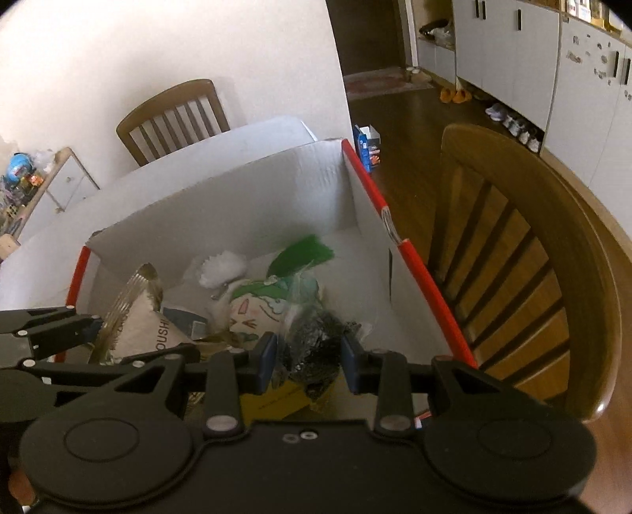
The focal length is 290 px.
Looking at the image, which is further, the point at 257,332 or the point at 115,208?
the point at 115,208

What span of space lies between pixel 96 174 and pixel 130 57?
60.7cm

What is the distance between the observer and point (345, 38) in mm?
2042

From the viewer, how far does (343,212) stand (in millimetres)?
288

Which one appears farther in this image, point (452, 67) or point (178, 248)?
point (452, 67)

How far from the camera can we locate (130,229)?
0.244 meters

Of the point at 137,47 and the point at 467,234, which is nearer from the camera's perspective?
the point at 467,234

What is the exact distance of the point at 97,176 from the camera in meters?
1.122

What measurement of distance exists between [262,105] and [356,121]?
3.269ft

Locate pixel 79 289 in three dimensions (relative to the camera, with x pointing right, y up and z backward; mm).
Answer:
(-216, -17, -211)

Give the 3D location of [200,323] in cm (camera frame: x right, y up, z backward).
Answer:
(-10.0, -4.7, -25.2)

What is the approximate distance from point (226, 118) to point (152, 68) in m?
0.412

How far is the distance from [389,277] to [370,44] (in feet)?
9.490

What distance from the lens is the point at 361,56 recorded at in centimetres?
220.9

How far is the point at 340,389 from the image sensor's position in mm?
213

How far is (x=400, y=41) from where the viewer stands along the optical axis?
2091mm

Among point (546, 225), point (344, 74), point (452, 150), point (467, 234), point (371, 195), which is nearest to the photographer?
point (371, 195)

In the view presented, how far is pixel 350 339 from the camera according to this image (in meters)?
0.121

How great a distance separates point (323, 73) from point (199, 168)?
0.917 metres

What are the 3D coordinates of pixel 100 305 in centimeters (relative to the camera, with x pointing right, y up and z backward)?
(-21.0, -3.5, -23.8)

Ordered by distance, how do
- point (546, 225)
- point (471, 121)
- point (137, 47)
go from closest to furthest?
point (546, 225) < point (137, 47) < point (471, 121)

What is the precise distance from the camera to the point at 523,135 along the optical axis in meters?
1.371

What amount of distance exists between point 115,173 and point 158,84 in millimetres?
495
